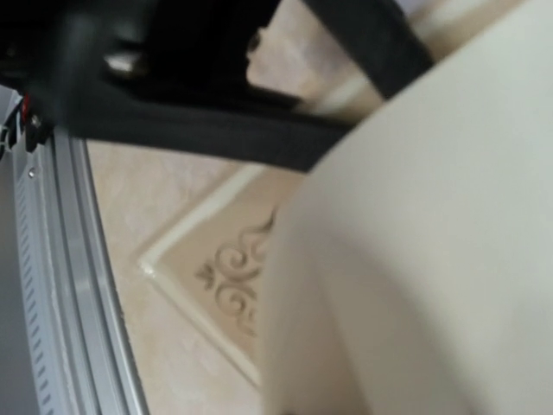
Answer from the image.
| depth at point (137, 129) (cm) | 8 |
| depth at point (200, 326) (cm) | 19 |
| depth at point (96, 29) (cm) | 7 |
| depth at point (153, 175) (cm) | 24 |
